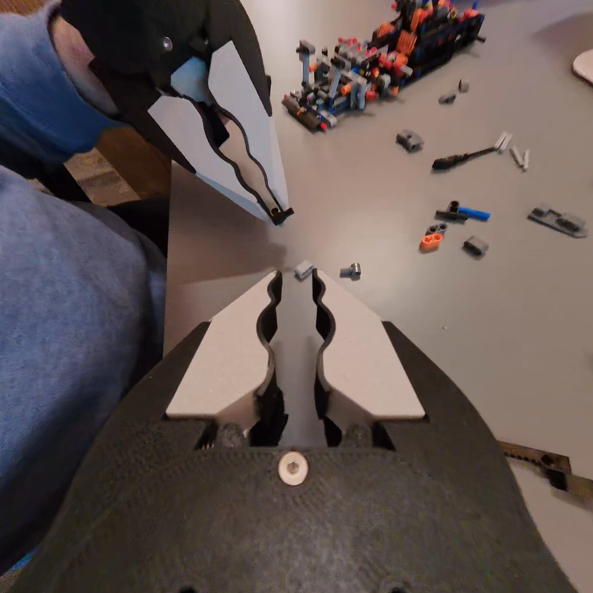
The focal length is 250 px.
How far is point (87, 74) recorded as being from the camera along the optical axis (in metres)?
0.20

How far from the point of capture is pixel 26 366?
14.0cm

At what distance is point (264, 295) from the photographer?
0.356ft

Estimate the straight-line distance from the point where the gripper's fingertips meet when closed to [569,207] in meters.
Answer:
0.23

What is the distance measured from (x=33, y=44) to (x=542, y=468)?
45.6cm

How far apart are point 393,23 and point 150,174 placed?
636 millimetres

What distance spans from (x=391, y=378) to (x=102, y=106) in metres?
0.33

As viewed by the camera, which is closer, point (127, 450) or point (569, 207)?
point (127, 450)

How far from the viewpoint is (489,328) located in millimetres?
169

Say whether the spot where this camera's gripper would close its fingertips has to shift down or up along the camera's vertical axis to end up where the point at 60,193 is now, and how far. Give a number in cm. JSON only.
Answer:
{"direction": "up", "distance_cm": 15.4}

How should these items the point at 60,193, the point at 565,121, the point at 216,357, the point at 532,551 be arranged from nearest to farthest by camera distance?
the point at 532,551, the point at 216,357, the point at 565,121, the point at 60,193

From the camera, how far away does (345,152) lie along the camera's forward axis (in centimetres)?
26.2

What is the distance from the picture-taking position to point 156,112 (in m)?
0.15

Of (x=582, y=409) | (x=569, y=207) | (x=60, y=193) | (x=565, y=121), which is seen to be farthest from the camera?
(x=60, y=193)

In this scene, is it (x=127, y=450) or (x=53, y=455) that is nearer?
(x=127, y=450)

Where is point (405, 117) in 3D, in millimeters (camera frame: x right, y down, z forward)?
(119, -195, 271)

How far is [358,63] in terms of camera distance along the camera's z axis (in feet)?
0.89

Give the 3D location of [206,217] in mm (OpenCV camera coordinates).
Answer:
(-90, -79, 251)

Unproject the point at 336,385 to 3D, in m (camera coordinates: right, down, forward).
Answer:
(0.011, 0.025, 0.070)

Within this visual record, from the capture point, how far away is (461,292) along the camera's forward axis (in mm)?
182

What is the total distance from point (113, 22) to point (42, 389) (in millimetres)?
203

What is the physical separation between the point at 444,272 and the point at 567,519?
0.15 m

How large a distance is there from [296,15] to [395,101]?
300mm

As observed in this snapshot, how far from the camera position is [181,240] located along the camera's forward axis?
242mm

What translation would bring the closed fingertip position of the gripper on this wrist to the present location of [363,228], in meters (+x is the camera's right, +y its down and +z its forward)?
(0.058, -0.045, 0.066)

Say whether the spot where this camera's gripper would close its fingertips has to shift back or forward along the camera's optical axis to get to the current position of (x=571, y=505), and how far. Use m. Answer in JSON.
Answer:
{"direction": "back", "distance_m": 0.025}

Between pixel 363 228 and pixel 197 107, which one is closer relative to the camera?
pixel 197 107
